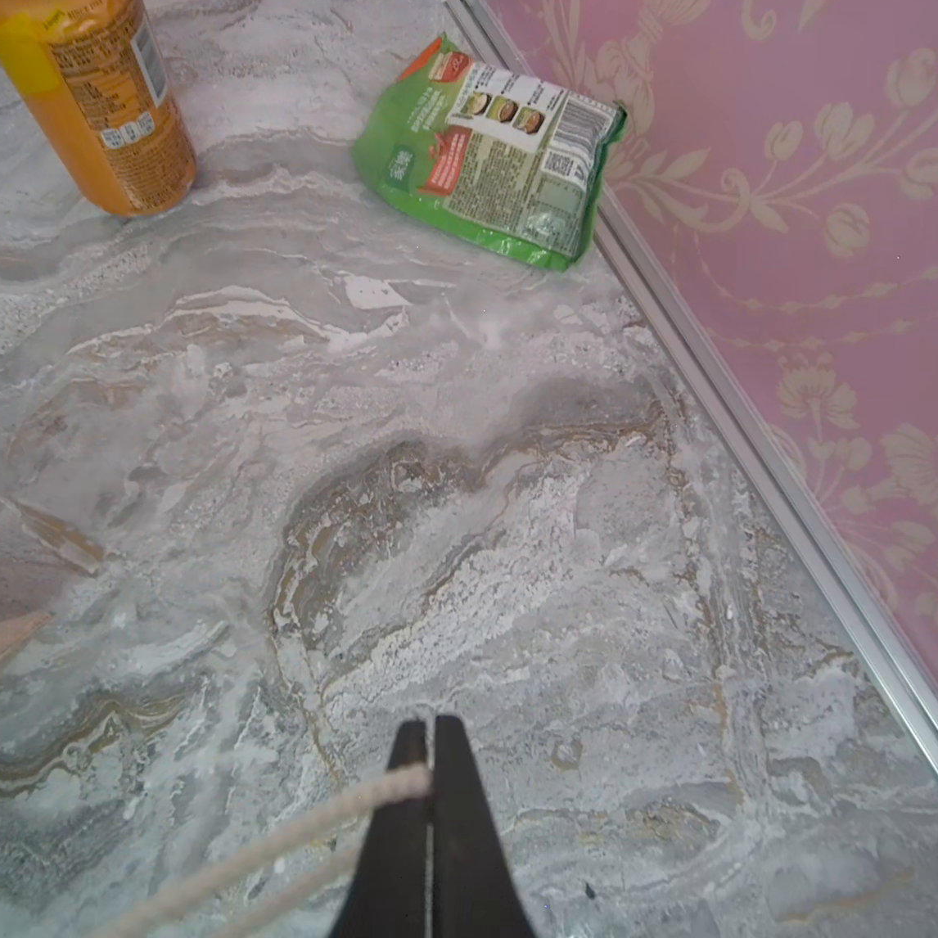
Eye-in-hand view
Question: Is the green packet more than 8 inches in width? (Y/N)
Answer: N

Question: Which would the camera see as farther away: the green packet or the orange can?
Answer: the green packet

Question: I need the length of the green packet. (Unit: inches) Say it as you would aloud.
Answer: six inches

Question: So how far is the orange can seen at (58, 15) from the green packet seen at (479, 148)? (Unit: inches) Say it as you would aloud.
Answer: eight inches

